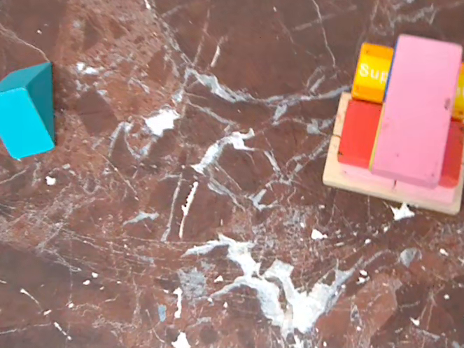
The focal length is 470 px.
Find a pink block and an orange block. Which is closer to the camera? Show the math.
Pink block: at (427, 61), depth ≈ 21.3 cm
Orange block: at (362, 114), depth ≈ 24.1 cm
Compare the depths: 21.3 < 24.1
Closer to the camera: pink block
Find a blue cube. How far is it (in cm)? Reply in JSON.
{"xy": [17, 102], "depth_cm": 29.0}
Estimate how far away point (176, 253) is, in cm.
27.9
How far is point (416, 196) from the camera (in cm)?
24.9
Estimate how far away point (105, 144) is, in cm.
30.2
